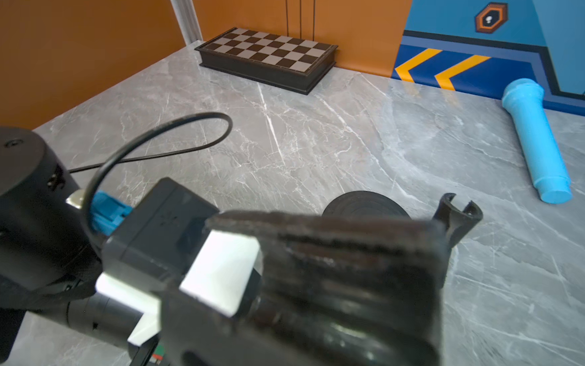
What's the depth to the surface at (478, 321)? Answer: The surface at (478, 321) appears at a camera distance of 21.4 cm.
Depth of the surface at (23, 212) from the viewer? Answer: The scene depth at the surface at (23, 212) is 9.8 cm.
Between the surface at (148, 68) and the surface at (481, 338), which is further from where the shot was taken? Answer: When the surface at (481, 338) and the surface at (148, 68) are compared by camera distance, the farther is the surface at (148, 68).
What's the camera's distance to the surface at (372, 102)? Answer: The distance between the camera and the surface at (372, 102) comes out to 44.2 cm.
